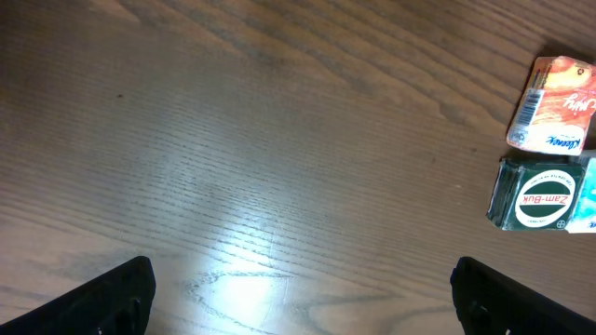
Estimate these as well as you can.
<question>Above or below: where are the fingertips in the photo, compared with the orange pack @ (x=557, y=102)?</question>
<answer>below</answer>
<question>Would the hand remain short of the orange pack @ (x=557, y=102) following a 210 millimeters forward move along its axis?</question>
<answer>no</answer>
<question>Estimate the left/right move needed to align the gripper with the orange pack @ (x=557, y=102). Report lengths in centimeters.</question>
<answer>right 20.1 centimeters</answer>
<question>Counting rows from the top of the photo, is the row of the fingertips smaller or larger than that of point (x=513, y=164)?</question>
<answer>larger</answer>
